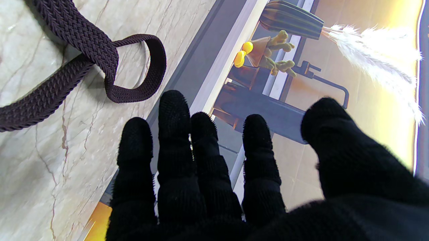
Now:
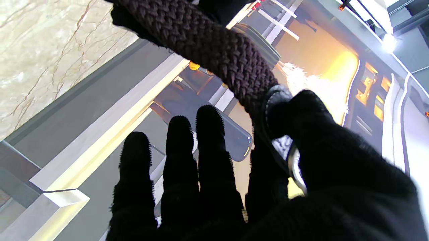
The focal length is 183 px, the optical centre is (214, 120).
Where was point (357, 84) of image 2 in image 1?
[426, 21]
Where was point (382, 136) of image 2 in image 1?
out of view
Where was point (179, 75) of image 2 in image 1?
[228, 76]
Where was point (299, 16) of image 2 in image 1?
out of view
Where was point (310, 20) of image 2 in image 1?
out of view
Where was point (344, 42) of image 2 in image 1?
out of view
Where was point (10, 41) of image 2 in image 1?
hidden
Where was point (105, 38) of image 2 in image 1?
hidden
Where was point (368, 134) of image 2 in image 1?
out of view
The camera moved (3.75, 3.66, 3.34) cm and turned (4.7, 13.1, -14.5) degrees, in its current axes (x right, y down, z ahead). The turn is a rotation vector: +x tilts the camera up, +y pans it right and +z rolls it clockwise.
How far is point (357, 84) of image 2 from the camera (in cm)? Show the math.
Match in image 1: (426, 21)
Lens distortion: too large to triangulate
Depth ≈ 72.7 cm
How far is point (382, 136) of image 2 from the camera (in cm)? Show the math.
Match in image 1: out of view, so can't triangulate
Depth ≈ 66.6 cm
